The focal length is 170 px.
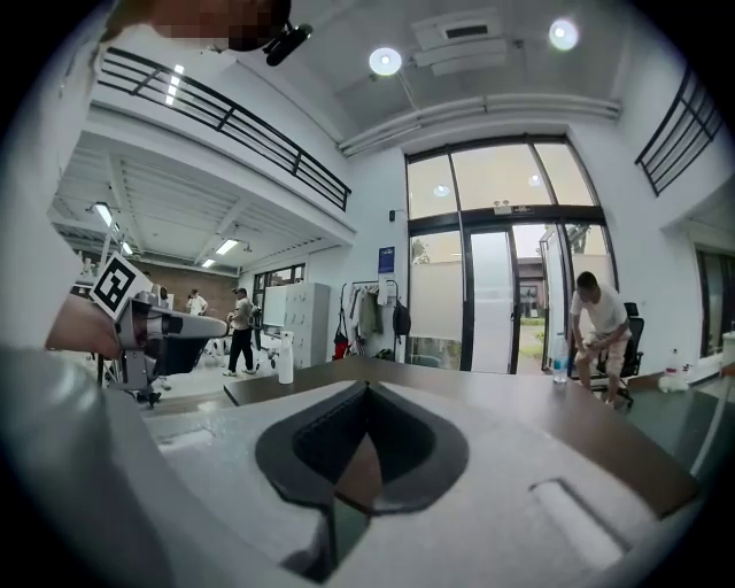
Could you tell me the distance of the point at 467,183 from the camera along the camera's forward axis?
8.140 feet

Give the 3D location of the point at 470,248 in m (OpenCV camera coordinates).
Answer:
(1.549, -0.746, 2.458)

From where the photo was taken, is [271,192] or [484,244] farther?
[484,244]

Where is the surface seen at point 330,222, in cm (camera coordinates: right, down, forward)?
(-67.0, -121.4, 268.2)

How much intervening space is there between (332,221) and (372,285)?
4.186 ft

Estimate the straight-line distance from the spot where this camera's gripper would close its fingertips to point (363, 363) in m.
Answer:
0.86

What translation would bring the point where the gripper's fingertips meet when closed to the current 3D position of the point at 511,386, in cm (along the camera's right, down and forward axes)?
(57.1, 31.0, 43.4)

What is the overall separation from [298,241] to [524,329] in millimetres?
4606

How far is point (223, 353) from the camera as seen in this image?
3213 millimetres

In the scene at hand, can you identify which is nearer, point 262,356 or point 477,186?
point 477,186

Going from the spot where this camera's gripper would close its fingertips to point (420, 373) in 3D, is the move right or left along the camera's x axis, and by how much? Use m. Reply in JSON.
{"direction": "right", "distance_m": 0.242}

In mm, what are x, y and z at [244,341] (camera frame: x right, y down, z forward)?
(-2399, 857, 2809)

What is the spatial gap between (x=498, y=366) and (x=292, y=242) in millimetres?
4647

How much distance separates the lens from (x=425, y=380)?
68.2 cm

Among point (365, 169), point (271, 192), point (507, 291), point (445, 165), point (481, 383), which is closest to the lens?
point (481, 383)

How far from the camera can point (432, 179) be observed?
282.7 cm

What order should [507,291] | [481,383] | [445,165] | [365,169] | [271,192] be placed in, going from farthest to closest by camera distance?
[365,169] → [445,165] → [507,291] → [271,192] → [481,383]

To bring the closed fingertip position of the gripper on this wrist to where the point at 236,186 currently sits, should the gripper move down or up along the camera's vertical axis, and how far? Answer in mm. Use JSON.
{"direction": "up", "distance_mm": 1241}

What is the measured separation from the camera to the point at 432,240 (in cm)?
279.7

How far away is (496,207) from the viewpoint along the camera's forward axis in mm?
2180

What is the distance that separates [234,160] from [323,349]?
10.483 ft

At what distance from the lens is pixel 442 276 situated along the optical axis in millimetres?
2659

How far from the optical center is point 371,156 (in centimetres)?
326.3

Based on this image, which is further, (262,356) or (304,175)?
(262,356)

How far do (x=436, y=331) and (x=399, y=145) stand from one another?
12.221 ft

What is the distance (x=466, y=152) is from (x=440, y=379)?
3.90 meters

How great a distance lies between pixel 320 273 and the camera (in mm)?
3587
